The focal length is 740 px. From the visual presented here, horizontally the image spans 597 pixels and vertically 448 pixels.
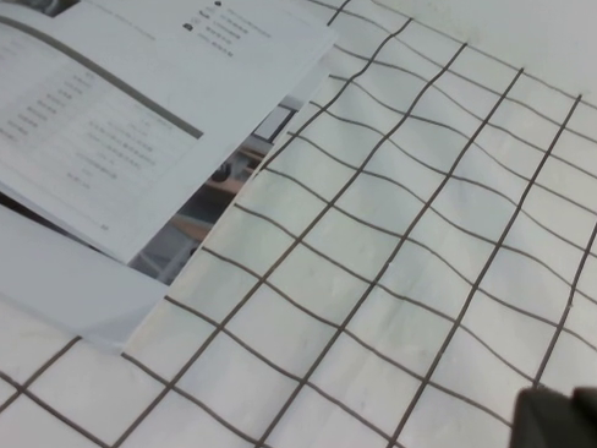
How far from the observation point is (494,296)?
0.41m

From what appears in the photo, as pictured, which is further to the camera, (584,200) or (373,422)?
(584,200)

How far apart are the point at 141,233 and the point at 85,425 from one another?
109 millimetres

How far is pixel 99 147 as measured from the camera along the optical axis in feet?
1.35

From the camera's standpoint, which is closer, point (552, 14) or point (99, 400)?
point (99, 400)

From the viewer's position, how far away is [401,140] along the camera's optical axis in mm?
494

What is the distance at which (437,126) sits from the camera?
513 mm

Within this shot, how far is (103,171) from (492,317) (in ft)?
0.73

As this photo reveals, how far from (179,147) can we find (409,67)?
0.682 feet

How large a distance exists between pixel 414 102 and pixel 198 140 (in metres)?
0.17

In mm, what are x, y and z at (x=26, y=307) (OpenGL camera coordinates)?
(-126, -39, -340)

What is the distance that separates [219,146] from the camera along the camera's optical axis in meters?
0.44

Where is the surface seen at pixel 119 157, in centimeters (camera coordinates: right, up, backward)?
(-10.0, 3.7, -41.1)

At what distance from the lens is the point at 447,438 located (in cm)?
34.5

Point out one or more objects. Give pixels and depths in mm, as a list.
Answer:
- book [104, 96]: 438 mm

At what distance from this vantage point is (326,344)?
14.39 inches

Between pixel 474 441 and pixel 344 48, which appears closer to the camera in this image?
pixel 474 441

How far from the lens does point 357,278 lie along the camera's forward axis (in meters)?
0.40
